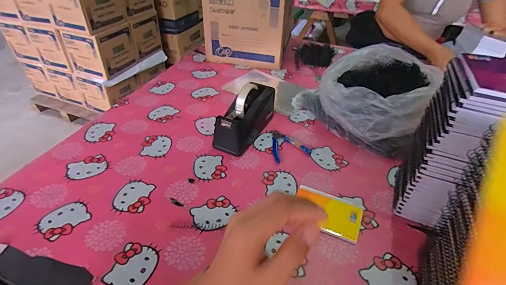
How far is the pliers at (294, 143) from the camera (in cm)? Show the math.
Edges: (272, 149), (311, 149)
Real size across the view ≈ 9.6 cm
Size in the image = 311 - 272 = 39 px
Focal length ≈ 290 px
Depth = focal length × real size / size in the image = 290 × 9.6 / 39 = 71.4 cm
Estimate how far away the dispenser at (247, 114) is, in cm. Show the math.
Edges: (272, 87), (217, 149)
Real size across the view ≈ 20.3 cm
Size in the image = √((272 - 217)² + (149 - 87)²) = 83 px
Depth = focal length × real size / size in the image = 290 × 20.3 / 83 = 70.9 cm
